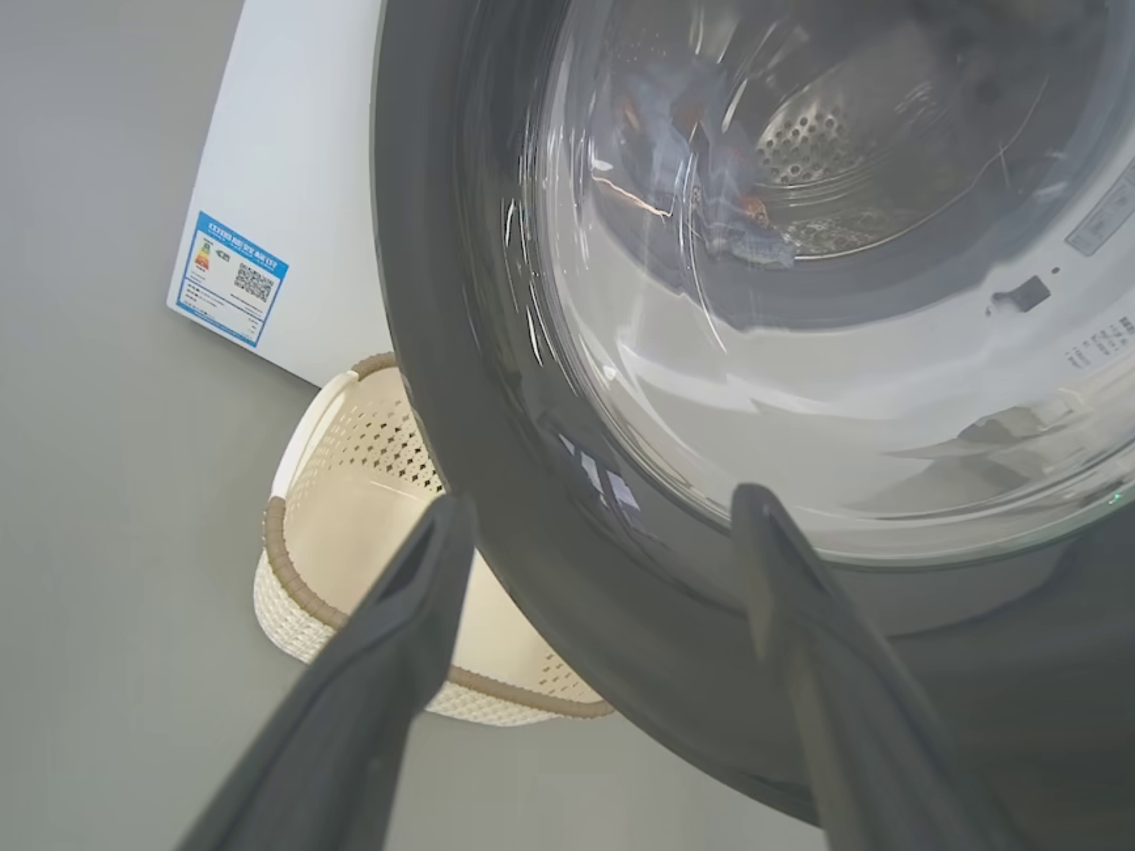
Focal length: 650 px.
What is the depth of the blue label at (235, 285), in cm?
47.8
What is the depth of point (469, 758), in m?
0.49
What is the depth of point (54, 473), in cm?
42.7
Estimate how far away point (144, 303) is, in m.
0.53
